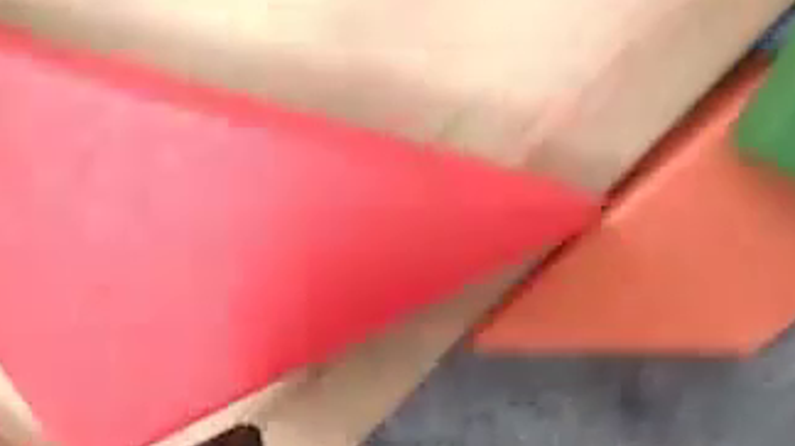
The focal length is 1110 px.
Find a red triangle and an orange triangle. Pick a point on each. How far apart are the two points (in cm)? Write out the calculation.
Red triangle: pixel (155, 241), depth ≈ 12.7 cm
Orange triangle: pixel (712, 248), depth ≈ 12.8 cm
Offset in the image plane ≈ 6.4 cm
Depth offset = 12.8 − 12.7 = 0.1 cm
Total distance = √(offset in the image plane² + depth offset²) = √(6.4² + 0.1²) = 6.4 cm
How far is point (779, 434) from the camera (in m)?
0.14
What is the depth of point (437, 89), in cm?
13.0
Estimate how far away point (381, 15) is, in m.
0.13
